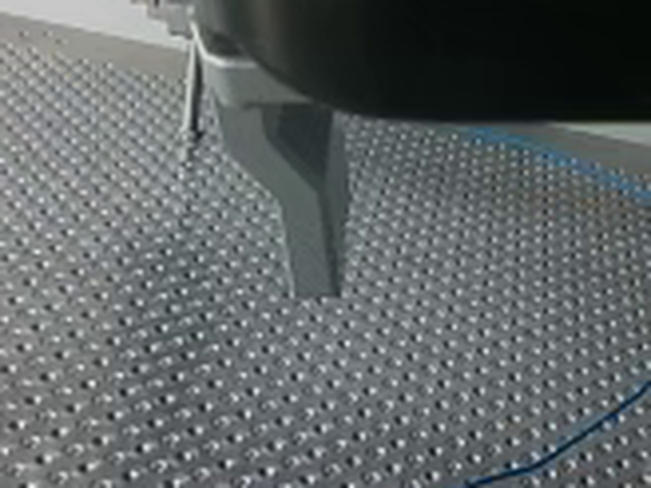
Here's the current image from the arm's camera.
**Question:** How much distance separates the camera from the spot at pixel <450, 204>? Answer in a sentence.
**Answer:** The camera is separated from the spot at pixel <450, 204> by 85.9 centimetres.

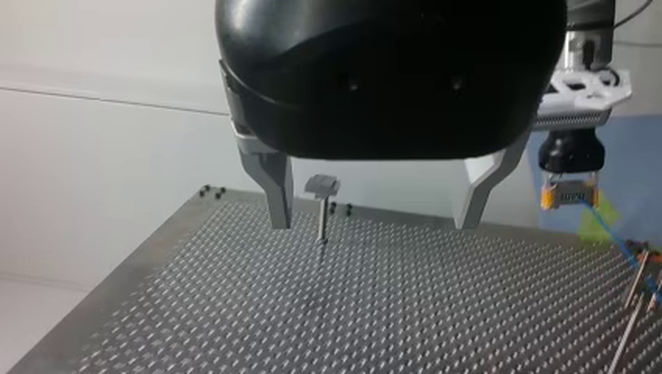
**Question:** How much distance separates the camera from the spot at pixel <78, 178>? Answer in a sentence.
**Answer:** The camera is separated from the spot at pixel <78, 178> by 145.1 centimetres.

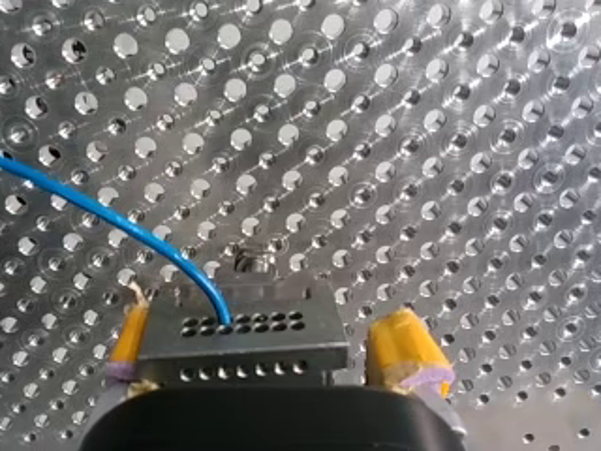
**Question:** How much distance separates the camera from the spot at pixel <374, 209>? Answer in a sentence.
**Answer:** The camera is separated from the spot at pixel <374, 209> by 25.1 centimetres.

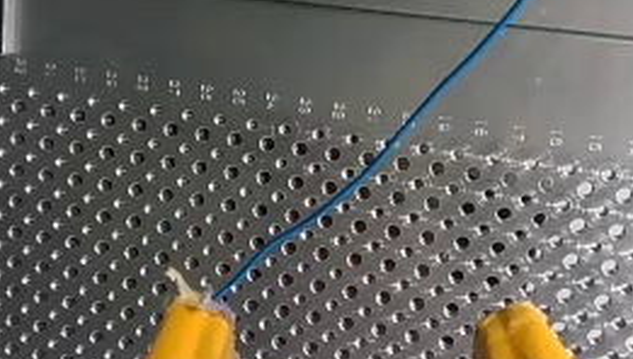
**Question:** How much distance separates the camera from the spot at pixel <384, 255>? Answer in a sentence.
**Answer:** The camera is separated from the spot at pixel <384, 255> by 41.8 centimetres.

